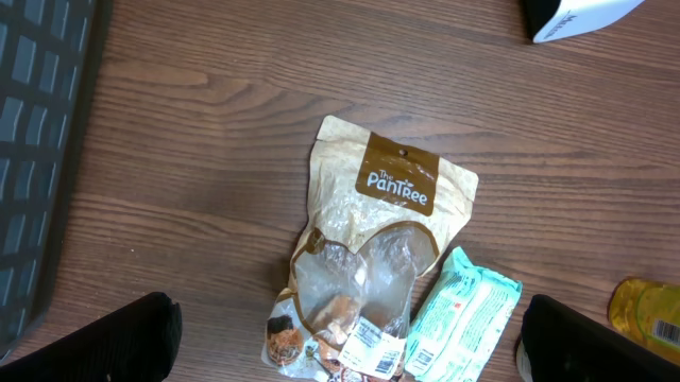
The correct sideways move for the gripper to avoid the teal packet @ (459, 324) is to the left.
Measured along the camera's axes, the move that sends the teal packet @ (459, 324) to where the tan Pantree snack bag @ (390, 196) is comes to 6 cm left, 11 cm up and 2 cm back.
